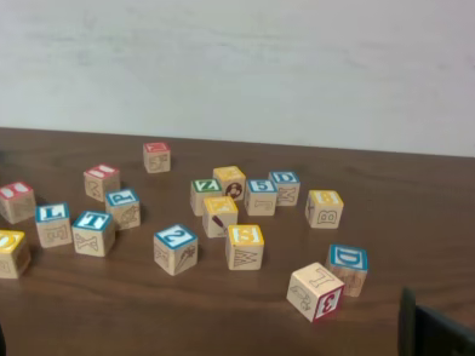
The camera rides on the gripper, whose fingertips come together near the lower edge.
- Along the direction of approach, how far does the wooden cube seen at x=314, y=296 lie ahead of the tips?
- 0.173 metres.
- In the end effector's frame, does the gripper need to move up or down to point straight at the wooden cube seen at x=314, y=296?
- It's down in the gripper's frame.
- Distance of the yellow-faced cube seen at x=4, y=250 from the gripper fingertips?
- Roughly 0.285 metres.
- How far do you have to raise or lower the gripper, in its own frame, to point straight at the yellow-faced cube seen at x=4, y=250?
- Shift 0.100 metres down.
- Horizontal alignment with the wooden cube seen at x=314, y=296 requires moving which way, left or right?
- Right, that's it.
